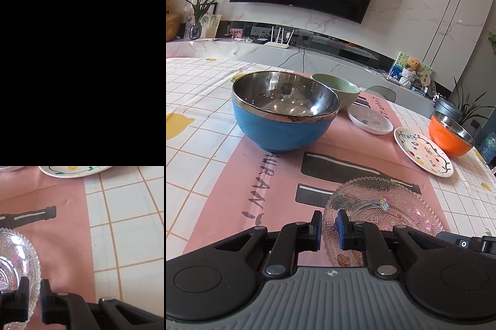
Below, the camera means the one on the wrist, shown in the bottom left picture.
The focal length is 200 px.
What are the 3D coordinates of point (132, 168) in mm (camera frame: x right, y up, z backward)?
(64, 92, -227)

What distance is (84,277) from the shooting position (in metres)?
0.168

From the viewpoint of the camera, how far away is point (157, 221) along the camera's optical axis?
179mm

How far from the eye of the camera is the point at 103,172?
9.29 inches

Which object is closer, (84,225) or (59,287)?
(59,287)

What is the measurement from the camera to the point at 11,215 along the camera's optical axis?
9.36 inches

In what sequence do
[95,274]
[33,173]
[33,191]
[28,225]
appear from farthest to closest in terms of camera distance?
[33,173], [33,191], [28,225], [95,274]

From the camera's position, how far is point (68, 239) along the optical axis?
194mm

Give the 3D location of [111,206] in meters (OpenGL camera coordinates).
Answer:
(0.030, 0.041, -0.203)

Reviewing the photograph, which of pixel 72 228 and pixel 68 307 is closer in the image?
pixel 68 307

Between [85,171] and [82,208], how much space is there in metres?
0.054

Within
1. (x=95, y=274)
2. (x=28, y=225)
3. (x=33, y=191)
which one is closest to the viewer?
(x=95, y=274)

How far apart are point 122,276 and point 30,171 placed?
0.213 meters

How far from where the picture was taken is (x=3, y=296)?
0.089 metres

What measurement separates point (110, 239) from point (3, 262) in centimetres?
9.7

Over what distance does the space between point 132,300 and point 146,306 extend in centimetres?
1.2

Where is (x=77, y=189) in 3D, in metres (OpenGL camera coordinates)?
(-0.003, 0.067, -0.232)

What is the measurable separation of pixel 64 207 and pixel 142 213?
0.273ft

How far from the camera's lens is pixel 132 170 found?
8.86 inches

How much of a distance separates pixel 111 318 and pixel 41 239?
0.141 metres

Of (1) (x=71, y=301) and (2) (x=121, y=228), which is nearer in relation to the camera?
(1) (x=71, y=301)

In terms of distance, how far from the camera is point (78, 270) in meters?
0.173

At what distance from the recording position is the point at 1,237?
0.180 meters
